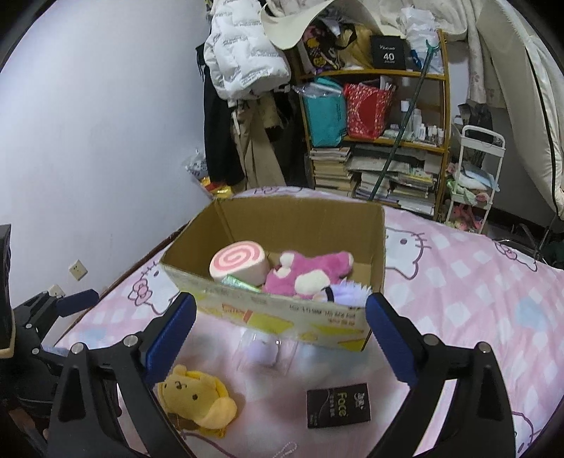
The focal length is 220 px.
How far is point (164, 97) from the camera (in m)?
0.88
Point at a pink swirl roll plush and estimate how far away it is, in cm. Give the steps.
Location: (243, 261)
Edges: (212, 258), (269, 265)
Apparent span = sqrt((269 - 212)^2 + (265 - 258)^2) = 57 px
True span ≈ 8.1 cm
Depth = focal length * true span / apparent span = 220 * 8.1 / 57 = 31.3 cm
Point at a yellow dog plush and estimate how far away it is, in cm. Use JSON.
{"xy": [192, 395], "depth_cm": 17.0}
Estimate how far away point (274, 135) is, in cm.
107.6
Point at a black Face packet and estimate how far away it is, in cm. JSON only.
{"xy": [341, 406], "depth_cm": 16.0}
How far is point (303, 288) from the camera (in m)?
0.26
